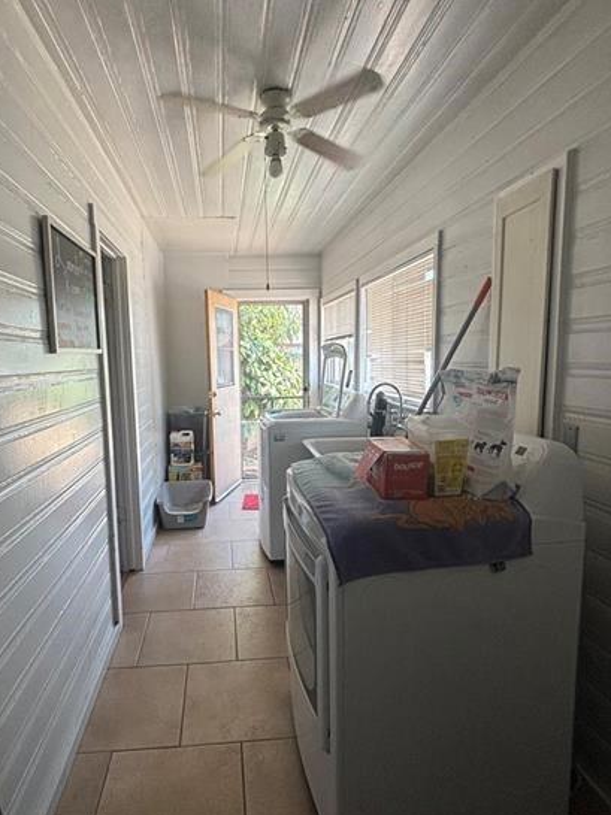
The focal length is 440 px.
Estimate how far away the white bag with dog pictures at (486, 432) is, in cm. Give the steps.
Edges: (485, 371), (477, 495)
Actual size ≈ 33.6 cm
Size in the image = √((485 − 477)² + (495 − 371)²) = 124 px
Distance = focal length × actual size ÷ size in the image = 440 × 33.6 ÷ 124 = 119.2 cm
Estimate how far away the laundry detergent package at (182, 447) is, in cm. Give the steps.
Edges: (183, 429), (183, 464)
Actual size ≈ 34.2 cm
Size in the image = 464 − 429 = 35 px
Distance = focal length × actual size ÷ size in the image = 440 × 34.2 ÷ 35 = 429.9 cm
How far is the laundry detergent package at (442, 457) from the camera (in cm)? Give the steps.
Edges: (438, 414), (438, 496)
Actual size ≈ 22.9 cm
Size in the image = 496 − 414 = 82 px
Distance = focal length × actual size ÷ size in the image = 440 × 22.9 ÷ 82 = 122.9 cm
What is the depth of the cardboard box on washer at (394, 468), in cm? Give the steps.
Edges: (356, 468), (431, 468)
Actual size ≈ 20.5 cm
Size in the image = 431 − 356 = 75 px
Distance = focal length × actual size ÷ size in the image = 440 × 20.5 ÷ 75 = 120.3 cm
